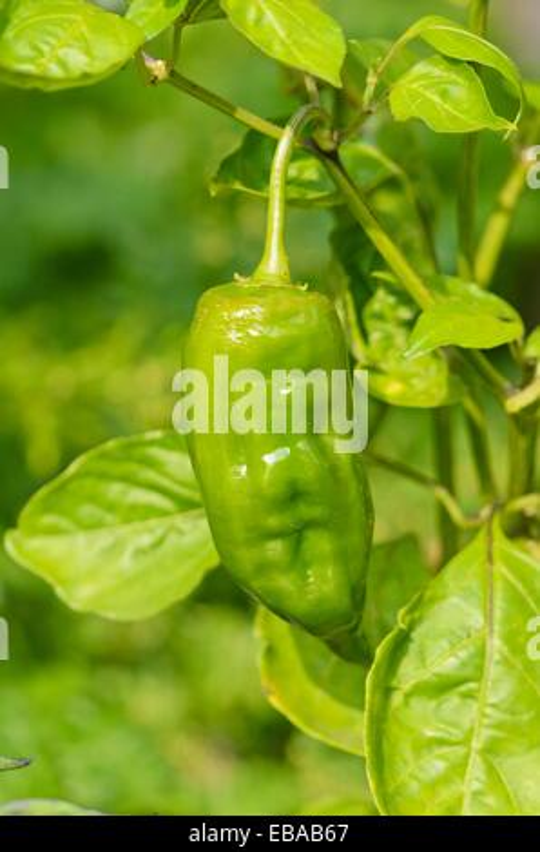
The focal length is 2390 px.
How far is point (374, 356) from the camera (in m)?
0.59
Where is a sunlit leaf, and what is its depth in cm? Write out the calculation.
Pixel: (299, 173)
Edges: (218, 171), (399, 171)
Size in pixels = 399 - 218 = 181 px
Real size ~ 4.3 cm
Depth = focal length * real size / size in pixels = 2390 * 4.3 / 181 = 56.8 cm
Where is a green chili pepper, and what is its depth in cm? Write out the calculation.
Pixel: (281, 472)
Edges: (287, 129), (308, 629)
Size in pixels = sqrt((308 - 287)**2 + (629 - 129)**2) = 500 px
Real size ~ 11.3 cm
Depth = focal length * real size / size in pixels = 2390 * 11.3 / 500 = 54.0 cm
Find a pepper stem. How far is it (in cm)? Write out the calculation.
Pixel: (278, 198)
Edges: (267, 281), (301, 107)
Size in pixels = sqrt((301 - 267)**2 + (281 - 107)**2) = 177 px
Real size ~ 4.0 cm
Depth = focal length * real size / size in pixels = 2390 * 4.0 / 177 = 54.0 cm
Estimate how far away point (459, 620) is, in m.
0.56
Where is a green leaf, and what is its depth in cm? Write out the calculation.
Pixel: (323, 671)
Edges: (290, 720), (414, 539)
Size in pixels = sqrt((414 - 290)**2 + (720 - 539)**2) = 219 px
Real size ~ 5.6 cm
Depth = focal length * real size / size in pixels = 2390 * 5.6 / 219 = 61.1 cm
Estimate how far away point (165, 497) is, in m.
0.63
